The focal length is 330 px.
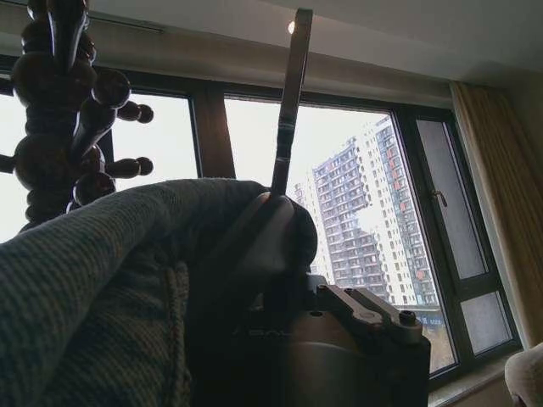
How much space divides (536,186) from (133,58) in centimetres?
229.9

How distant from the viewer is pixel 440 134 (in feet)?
7.237

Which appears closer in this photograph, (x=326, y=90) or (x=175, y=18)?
(x=175, y=18)

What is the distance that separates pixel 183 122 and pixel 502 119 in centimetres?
189.8

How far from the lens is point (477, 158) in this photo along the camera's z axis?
1.882m

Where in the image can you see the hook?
(288, 102)

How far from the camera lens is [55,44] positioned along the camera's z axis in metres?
0.308

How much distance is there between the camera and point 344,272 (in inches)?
67.45

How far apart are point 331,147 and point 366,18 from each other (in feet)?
2.293

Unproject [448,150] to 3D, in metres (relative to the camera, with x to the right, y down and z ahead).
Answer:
(1.211, -0.371, 2.191)

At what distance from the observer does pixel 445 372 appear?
1.727 meters

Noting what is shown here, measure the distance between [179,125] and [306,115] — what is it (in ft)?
2.327

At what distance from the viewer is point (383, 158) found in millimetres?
1995

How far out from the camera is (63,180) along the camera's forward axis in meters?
0.331

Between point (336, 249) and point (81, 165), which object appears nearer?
point (81, 165)

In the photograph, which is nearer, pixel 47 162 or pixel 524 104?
pixel 47 162

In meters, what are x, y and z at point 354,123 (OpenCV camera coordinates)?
(0.521, -0.494, 1.973)

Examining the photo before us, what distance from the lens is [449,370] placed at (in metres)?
1.737
